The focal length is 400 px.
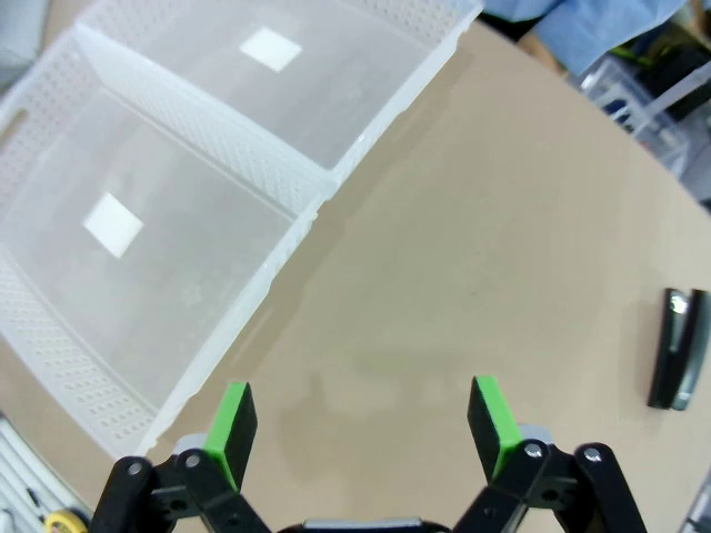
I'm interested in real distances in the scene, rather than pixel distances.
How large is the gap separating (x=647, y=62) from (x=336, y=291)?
77.73 inches

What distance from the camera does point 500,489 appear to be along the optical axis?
8.6 cm

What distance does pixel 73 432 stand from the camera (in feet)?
0.860

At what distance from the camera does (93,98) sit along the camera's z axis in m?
0.304

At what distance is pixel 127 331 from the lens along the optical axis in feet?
0.913

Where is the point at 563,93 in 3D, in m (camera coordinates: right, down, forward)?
(0.210, -0.182, 0.344)

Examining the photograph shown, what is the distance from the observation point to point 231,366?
0.283 meters

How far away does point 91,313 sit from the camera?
0.278m

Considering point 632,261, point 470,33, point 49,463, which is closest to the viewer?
point 49,463

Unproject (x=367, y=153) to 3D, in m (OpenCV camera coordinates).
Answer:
(0.009, -0.097, 0.317)

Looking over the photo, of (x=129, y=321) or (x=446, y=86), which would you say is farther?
(x=446, y=86)

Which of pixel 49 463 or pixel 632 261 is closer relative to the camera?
pixel 49 463

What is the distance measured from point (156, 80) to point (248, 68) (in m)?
0.100

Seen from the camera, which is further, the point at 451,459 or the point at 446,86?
the point at 446,86

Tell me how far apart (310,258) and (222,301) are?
0.240ft

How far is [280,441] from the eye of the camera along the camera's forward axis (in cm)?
27.6

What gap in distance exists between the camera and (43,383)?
0.650ft

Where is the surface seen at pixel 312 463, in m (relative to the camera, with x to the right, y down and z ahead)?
(-0.032, 0.141, 0.275)

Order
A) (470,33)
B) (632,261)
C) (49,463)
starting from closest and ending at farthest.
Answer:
1. (49,463)
2. (632,261)
3. (470,33)

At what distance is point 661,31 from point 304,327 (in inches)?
77.24

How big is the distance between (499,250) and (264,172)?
19.0cm

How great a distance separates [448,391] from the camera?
290 millimetres

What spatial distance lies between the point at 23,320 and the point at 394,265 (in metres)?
0.294
